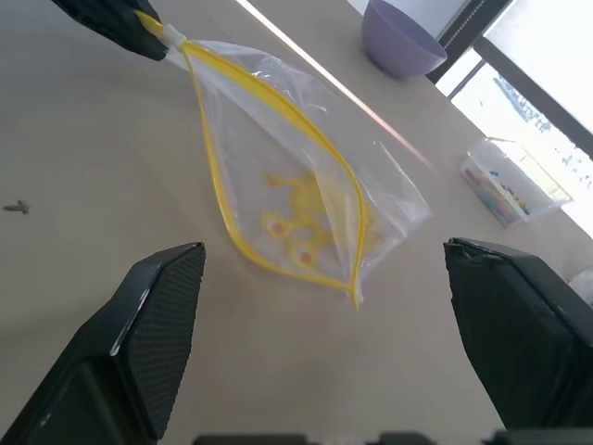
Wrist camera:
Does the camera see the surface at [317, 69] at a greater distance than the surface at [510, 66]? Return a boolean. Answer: False
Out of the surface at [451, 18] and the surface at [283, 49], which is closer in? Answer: The surface at [283, 49].
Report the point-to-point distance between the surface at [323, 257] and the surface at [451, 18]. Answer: 78 cm.
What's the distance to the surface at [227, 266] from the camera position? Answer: 18 cm.
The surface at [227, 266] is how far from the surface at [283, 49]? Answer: 29 cm.
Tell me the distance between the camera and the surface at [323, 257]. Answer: 22 cm.
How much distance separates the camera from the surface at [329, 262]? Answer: 22 cm.
